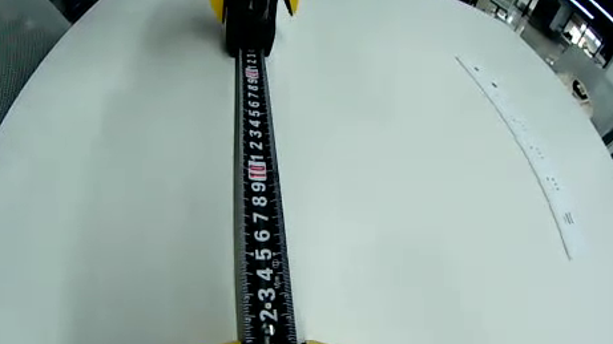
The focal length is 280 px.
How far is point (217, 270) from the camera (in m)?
0.145
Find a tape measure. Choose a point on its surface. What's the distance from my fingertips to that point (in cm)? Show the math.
Where the fingertips would meet: pixel (285, 339), depth ≈ 12.5 cm
Tape measure: pixel (265, 298), depth ≈ 12.5 cm
Forward = object depth - fingertip depth = 12.5 - 12.5 = 0.0 cm
Right of the fingertips ≈ -0.9 cm
Down from the fingertips ≈ -2.2 cm
Distance = √(forward² + right² + down²) = √(0.0² + (-0.9)² + (-2.2)²) = 2.4 cm
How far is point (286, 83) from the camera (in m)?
0.218
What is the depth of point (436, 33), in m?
0.327
